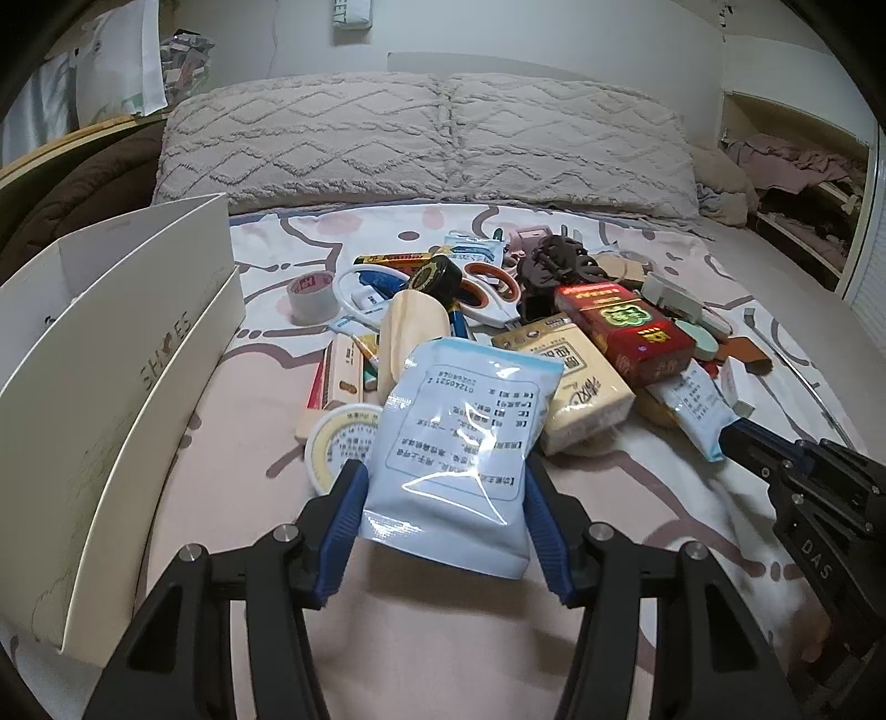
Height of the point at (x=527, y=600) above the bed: 0.0cm
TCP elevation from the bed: 3.2cm
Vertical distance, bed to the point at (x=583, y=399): 3.4cm
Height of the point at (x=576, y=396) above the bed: 3.3cm
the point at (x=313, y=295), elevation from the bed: 2.1cm
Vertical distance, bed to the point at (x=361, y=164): 7.3cm
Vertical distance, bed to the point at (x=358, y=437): 2.4cm
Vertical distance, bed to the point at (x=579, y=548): 7.0cm
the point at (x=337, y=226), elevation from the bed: 2.0cm
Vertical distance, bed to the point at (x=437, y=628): 0.0cm
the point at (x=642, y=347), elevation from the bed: 5.1cm
